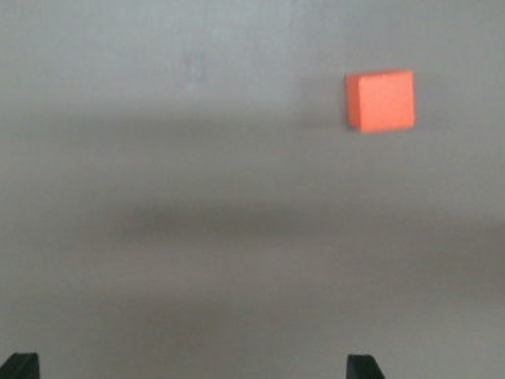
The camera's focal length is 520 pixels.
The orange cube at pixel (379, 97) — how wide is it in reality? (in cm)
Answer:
Maybe 6.1 cm.
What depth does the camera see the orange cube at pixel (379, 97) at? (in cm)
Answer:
Around 47.2 cm.
